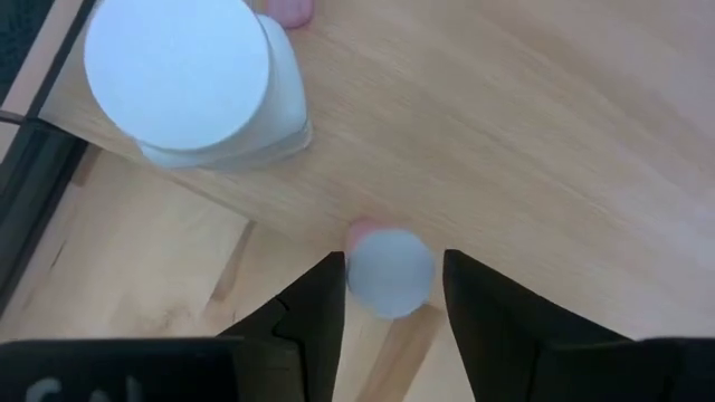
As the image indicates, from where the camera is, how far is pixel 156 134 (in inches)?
3.04

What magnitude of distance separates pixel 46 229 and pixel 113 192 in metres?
0.04

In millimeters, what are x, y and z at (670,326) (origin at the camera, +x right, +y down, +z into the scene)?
(160, 63, 185)

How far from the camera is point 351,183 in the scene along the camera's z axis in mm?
165

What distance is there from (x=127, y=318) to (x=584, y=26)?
28.3 cm

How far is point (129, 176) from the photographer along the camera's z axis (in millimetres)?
197

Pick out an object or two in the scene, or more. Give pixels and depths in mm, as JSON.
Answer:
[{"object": "bigger white-capped bottle", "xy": [188, 82], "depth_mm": 76}, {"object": "small white-capped vial", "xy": [389, 274], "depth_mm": 106}]

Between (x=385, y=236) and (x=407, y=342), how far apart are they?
5.34 inches

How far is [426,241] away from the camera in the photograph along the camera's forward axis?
0.17 m

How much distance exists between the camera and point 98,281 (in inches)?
7.80

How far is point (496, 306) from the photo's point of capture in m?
0.07

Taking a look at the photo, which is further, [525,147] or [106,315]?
[106,315]

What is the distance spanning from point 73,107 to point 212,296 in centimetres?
11.4

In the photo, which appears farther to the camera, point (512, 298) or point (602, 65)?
point (602, 65)

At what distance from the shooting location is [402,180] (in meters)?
0.17

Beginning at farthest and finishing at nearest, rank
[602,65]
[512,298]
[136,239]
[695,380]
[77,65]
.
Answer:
[136,239], [602,65], [77,65], [512,298], [695,380]

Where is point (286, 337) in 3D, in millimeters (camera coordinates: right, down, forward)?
(-12, 22, 58)

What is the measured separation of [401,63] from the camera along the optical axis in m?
0.16
